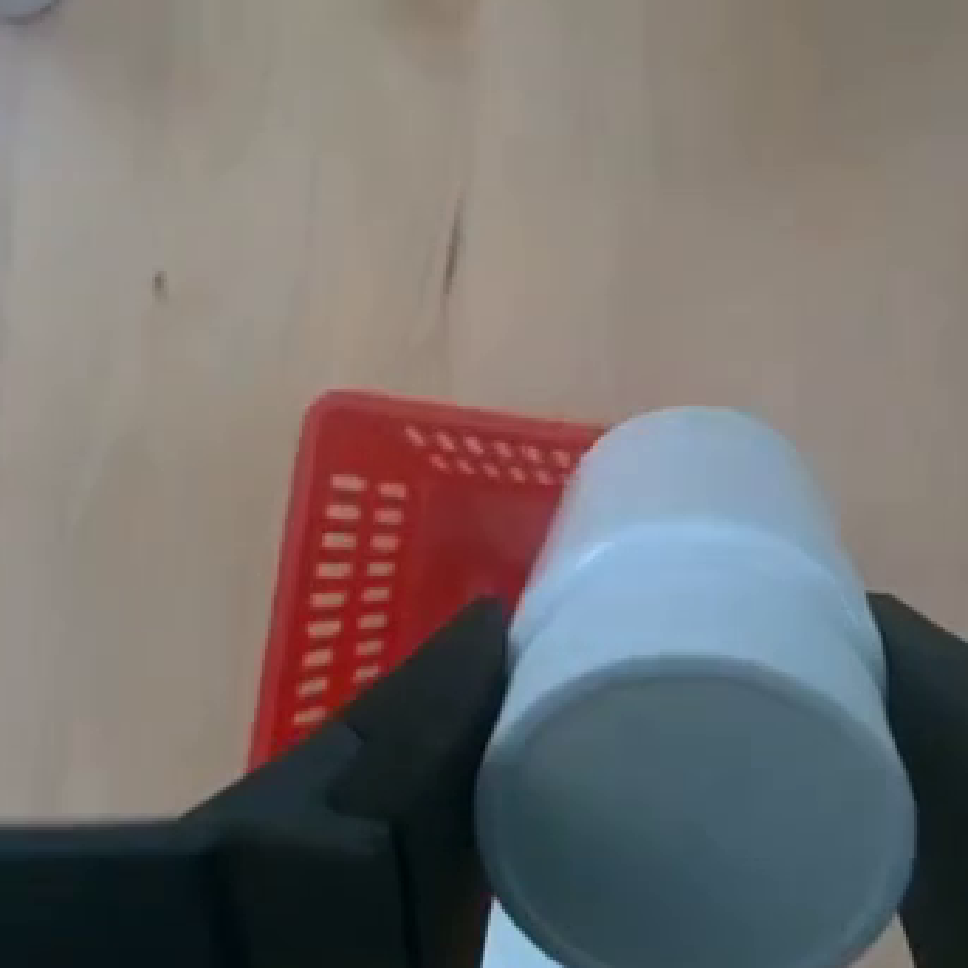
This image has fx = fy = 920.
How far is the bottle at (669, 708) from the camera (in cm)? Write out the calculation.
True size: about 3.1 cm
Edges: (503, 708), (881, 708)
Size in the image = 881 - 503 = 378 px
Depth = focal length * true size / size in the image = 920 * 3.1 / 378 = 7.5 cm
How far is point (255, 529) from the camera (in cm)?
26.2
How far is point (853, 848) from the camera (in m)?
0.07
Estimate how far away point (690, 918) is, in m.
0.08
